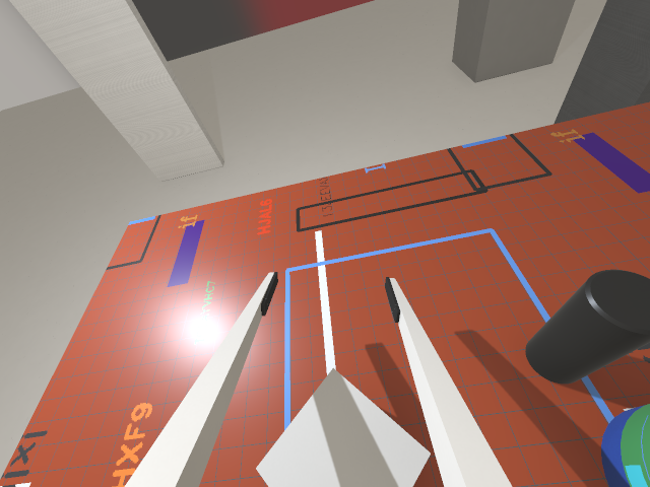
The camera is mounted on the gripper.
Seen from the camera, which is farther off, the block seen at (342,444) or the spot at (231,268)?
The spot at (231,268).

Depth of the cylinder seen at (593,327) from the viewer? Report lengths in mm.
102 millimetres.

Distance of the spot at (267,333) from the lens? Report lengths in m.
0.194 metres.

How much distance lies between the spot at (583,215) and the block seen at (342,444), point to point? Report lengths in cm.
21.9 centimetres.

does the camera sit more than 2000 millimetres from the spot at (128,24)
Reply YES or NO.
NO.

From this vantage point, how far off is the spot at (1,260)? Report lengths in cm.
164.1 centimetres.

